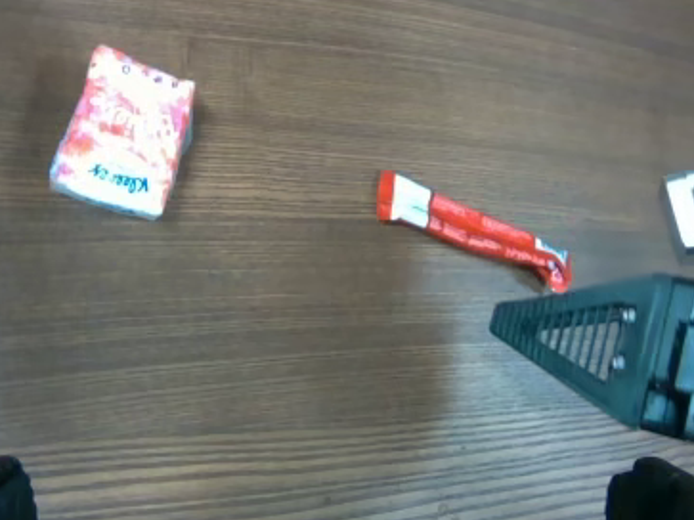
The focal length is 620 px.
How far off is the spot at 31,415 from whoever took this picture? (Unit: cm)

29.3 cm

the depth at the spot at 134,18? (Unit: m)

0.340 m

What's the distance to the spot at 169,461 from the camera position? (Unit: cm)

31.6 cm

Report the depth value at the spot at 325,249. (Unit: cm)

36.9 cm

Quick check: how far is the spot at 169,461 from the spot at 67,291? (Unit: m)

0.101 m

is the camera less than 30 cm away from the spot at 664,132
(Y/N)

N

